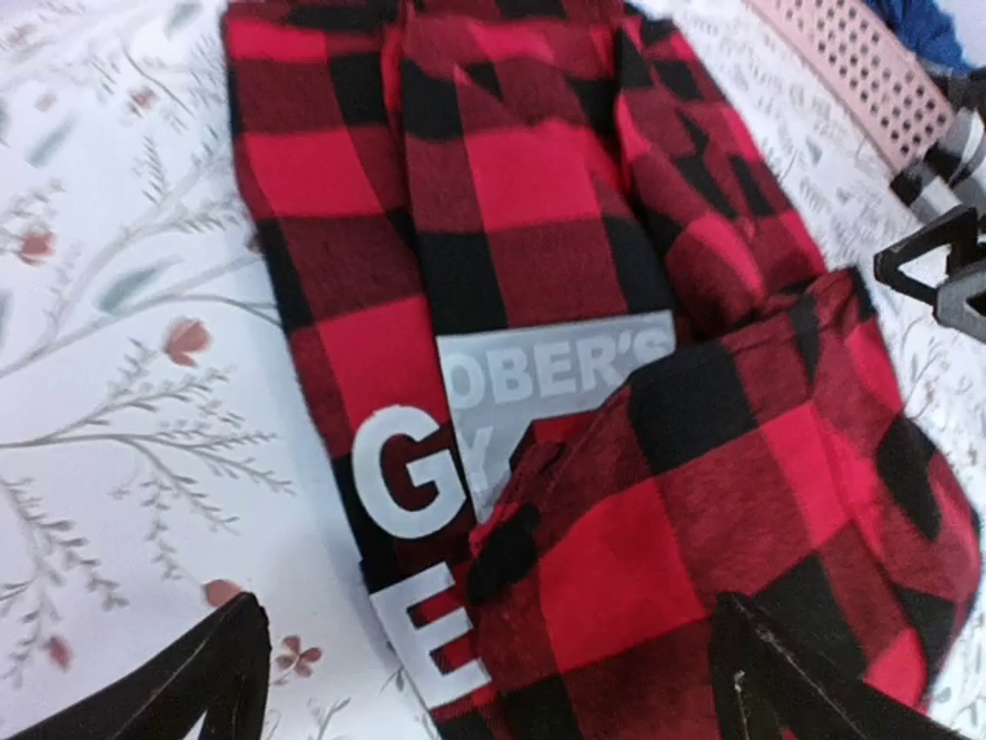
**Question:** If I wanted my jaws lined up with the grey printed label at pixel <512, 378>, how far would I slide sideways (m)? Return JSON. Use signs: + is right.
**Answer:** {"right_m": 0.006}

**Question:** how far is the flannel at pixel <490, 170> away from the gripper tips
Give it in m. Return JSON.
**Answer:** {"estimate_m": 0.135}

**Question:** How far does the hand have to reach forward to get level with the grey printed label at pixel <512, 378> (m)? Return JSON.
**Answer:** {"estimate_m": 0.073}

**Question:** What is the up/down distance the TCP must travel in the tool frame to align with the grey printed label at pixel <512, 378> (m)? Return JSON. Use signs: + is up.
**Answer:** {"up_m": 0.017}

